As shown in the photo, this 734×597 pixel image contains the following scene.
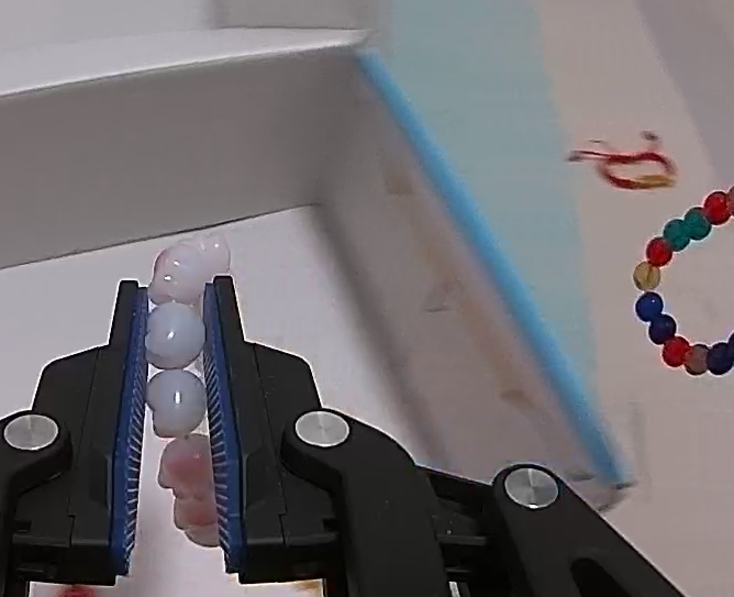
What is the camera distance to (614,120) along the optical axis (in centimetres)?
52.9

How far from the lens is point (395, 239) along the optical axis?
32.2cm

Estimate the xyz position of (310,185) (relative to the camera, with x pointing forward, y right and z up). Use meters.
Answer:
(0.376, -0.032, 0.063)

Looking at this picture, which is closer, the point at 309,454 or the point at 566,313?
the point at 309,454

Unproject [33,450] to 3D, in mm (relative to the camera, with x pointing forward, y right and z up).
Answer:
(73, -38, -20)

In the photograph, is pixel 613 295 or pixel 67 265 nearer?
pixel 67 265

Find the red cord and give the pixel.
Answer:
(623, 167)

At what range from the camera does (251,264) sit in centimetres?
36.3

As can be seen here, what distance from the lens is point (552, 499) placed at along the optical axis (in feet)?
0.254

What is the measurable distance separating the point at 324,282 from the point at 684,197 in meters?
0.306

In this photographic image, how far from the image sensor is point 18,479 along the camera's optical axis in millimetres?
69

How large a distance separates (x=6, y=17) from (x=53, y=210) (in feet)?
0.681

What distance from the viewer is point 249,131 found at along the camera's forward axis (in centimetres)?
31.7

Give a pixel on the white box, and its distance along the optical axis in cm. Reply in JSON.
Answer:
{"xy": [2, 126], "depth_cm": 24.4}

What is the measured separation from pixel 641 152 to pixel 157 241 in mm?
380

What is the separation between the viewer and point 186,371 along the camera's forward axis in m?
0.114

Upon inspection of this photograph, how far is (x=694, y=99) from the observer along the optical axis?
0.590 m

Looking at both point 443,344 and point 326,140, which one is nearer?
point 443,344

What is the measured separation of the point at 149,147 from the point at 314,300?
0.121m
